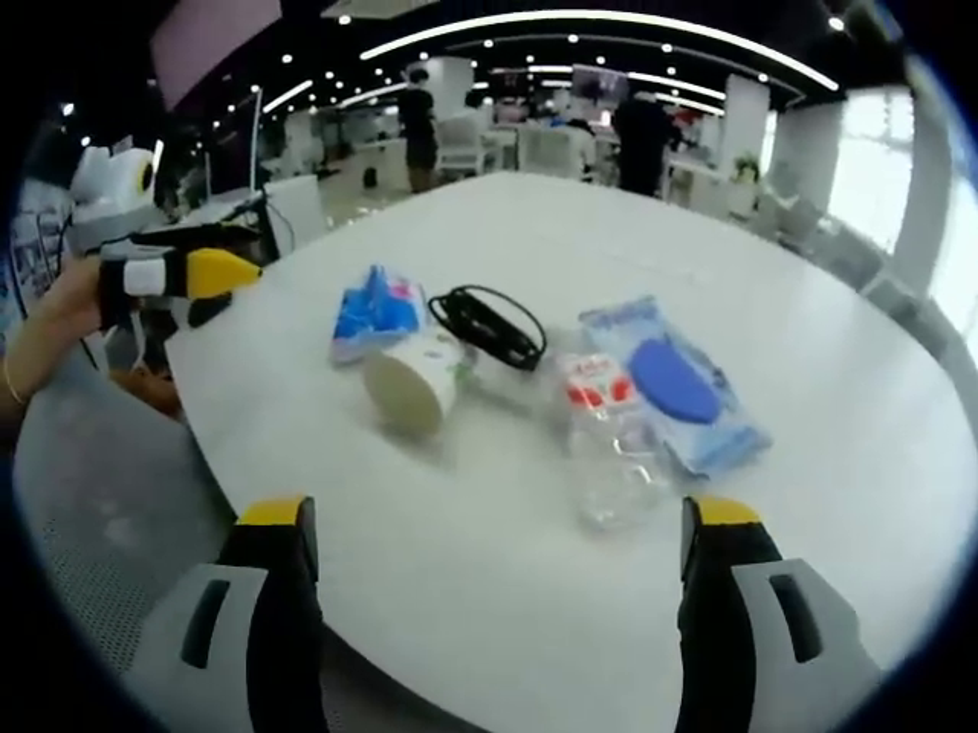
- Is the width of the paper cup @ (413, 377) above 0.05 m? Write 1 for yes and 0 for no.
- 1
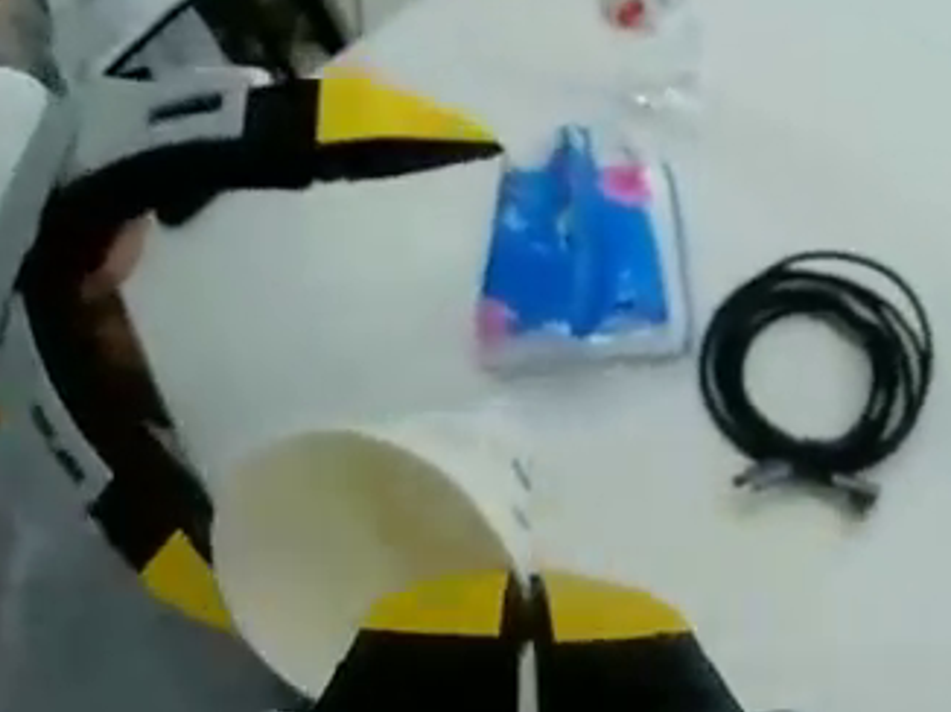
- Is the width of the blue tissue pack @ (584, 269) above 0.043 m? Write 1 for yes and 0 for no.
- 1
